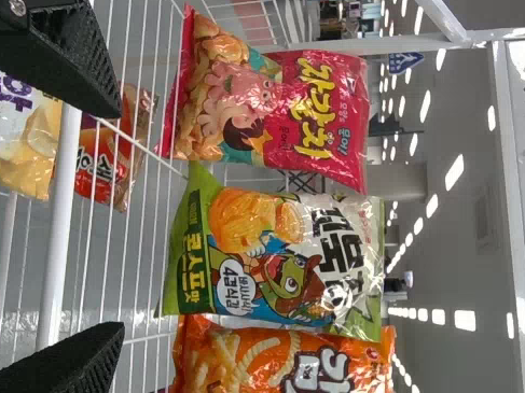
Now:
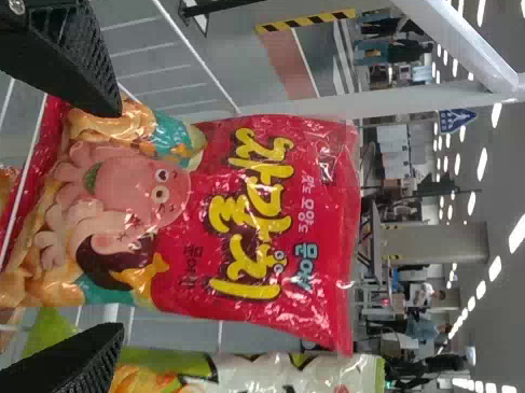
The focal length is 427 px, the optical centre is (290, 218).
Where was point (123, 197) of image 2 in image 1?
[246, 96]
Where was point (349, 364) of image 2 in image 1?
[365, 200]
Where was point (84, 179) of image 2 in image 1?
[224, 84]
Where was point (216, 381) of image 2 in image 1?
[300, 202]
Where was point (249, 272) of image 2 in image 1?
[314, 143]
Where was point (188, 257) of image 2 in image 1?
[281, 133]
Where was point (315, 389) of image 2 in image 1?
[348, 210]
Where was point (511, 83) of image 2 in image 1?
[461, 36]
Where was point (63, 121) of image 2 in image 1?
[198, 48]
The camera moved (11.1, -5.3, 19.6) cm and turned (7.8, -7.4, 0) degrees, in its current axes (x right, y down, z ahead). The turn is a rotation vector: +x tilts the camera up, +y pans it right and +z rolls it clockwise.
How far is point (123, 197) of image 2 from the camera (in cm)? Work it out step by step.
In image 1: (246, 96)
Lens distortion: small
Without the rotation = (246, 96) rotated by (-7.8, 7.4, 0) degrees = (302, 157)
Parallax in x = 302 - 123 = 179 px
Pixels from centre = 302 - 290 = 12 px
Depth = (focal length * move right - pixels from centre * move ahead) / parallax = (427 * 11.1 - 12 * 19.6) / 179 = (4739.7 - 235.2) / 179 = 4504.5 / 179 = 25.2 cm
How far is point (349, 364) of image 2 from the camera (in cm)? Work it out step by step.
In image 1: (365, 200)
Lens distortion: small
Without the rotation = (365, 200) rotated by (-7.8, 7.4, 0) degrees = (424, 259)
Parallax in y = 259 - 364 = -105 px
Pixels from centre = 259 - 218 = 41 px
Depth = (focal length * move down - pixels from centre * move ahead) / parallax = (427 * (-5.3) - 41 * 19.6) / (-105) = (-2263.1 - 803.6) / (-105) = -3066.7 / (-105) = 29.2 cm
